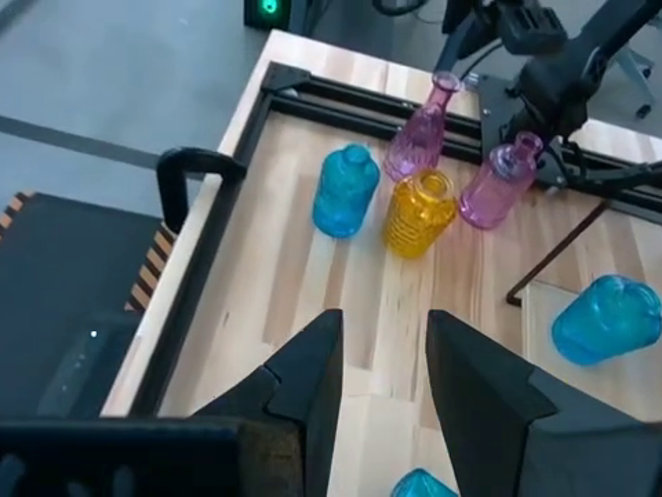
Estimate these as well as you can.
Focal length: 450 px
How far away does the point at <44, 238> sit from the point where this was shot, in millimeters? About 1371mm.
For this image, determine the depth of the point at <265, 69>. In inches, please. About 26in.
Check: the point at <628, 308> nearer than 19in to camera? Yes.
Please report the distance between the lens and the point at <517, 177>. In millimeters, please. About 506mm.
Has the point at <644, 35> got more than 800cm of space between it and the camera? No.
